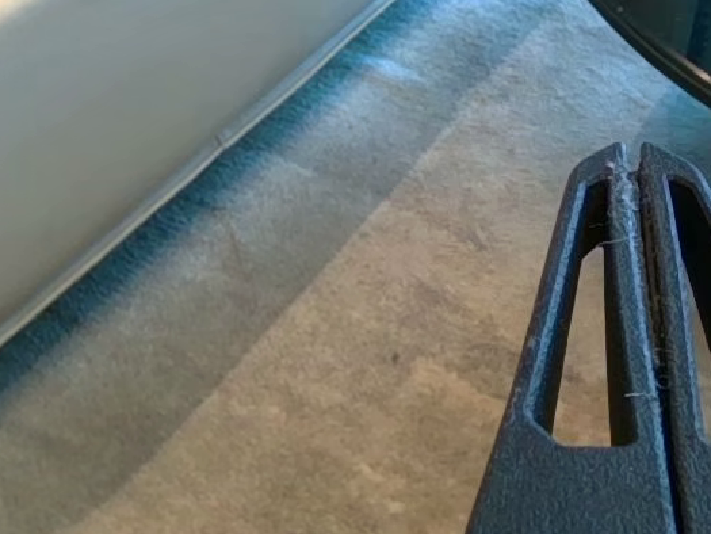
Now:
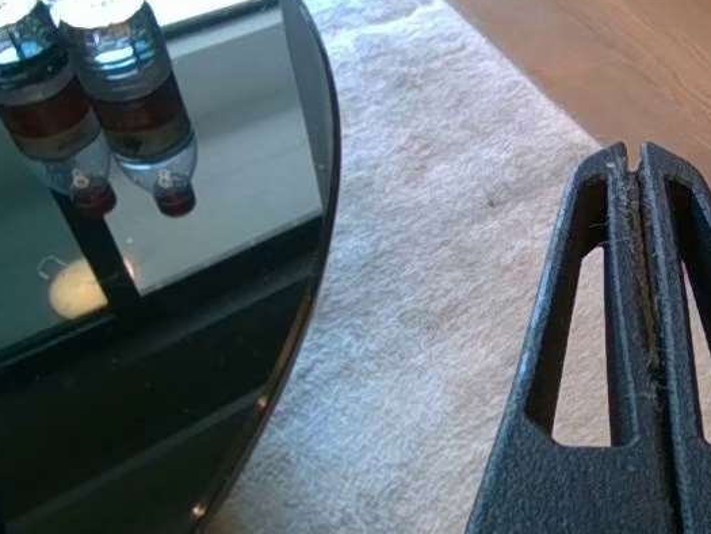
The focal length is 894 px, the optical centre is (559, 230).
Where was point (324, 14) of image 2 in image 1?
out of view
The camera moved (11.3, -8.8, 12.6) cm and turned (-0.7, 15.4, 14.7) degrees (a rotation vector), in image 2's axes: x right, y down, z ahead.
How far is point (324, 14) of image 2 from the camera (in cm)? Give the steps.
In image 1: out of view, so can't triangulate
Depth ~ 137.8 cm
